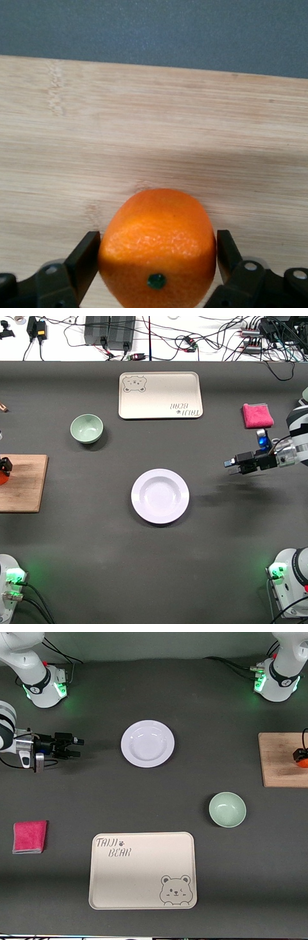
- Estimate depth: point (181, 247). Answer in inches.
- Maybe 4.7in.
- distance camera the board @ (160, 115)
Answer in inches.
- Around 6.2in.
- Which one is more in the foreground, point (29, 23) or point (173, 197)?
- Point (173, 197) is the nearer one.
